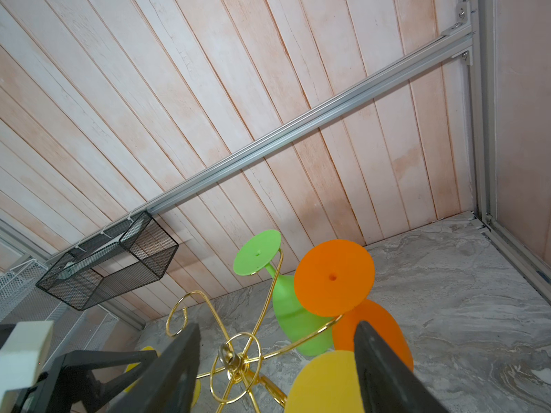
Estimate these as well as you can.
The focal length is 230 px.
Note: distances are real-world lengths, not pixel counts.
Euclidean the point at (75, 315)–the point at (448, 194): 106.8 cm.
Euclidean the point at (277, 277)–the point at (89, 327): 73.0 cm.
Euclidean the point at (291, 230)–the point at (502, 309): 44.7 cm.
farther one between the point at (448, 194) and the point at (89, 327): The point at (89, 327).
